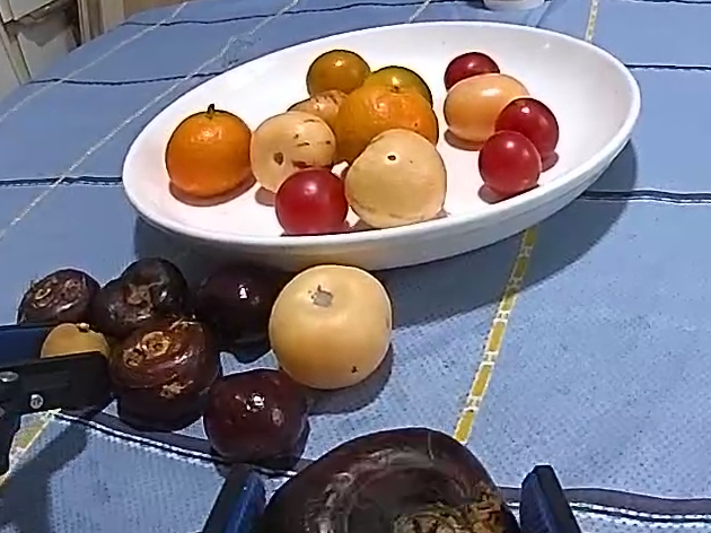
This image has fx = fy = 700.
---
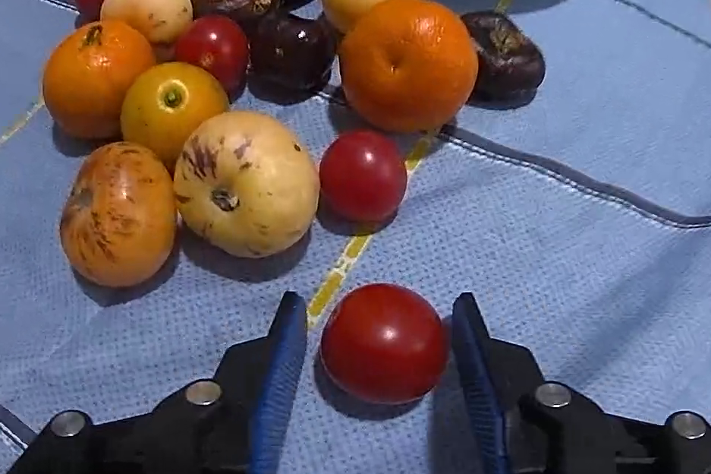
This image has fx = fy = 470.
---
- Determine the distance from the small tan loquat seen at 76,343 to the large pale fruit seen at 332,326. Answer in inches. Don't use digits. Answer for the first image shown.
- four inches
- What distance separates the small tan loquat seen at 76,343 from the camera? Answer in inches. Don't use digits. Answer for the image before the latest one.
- ten inches
